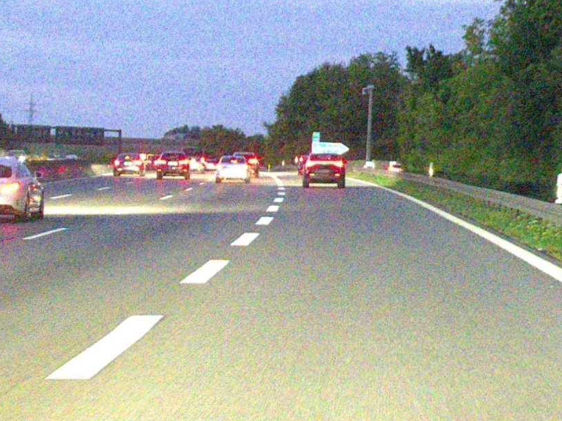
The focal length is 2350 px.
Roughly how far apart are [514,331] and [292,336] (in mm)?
1960

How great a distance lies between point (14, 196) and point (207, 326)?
96.2 ft

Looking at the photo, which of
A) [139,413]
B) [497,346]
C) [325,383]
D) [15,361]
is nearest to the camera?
[139,413]

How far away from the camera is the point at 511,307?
23637 millimetres

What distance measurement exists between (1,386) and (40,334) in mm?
4122

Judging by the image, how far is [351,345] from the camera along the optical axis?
18842mm

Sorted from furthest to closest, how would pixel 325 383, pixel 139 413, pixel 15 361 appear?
1. pixel 15 361
2. pixel 325 383
3. pixel 139 413

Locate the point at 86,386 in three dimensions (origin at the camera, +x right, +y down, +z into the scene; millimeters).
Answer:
(-1286, 1157, 15632)

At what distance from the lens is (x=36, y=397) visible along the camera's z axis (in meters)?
14.8

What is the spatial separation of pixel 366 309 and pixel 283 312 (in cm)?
86

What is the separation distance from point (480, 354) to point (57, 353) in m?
3.24

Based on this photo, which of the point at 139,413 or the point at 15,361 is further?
the point at 15,361

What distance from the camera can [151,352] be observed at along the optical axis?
18145 millimetres

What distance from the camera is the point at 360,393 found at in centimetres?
1508

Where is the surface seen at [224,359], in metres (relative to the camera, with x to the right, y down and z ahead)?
(-0.42, 1.09, 17.41)

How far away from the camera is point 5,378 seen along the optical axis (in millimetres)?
16224

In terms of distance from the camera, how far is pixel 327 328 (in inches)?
811

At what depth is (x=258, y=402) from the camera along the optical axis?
14533mm

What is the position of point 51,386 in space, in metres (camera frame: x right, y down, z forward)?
(-1.51, 1.15, 15.58)

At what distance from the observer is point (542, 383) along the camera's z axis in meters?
15.7

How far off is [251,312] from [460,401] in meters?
8.22

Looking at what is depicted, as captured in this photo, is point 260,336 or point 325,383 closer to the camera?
point 325,383

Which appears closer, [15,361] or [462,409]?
[462,409]
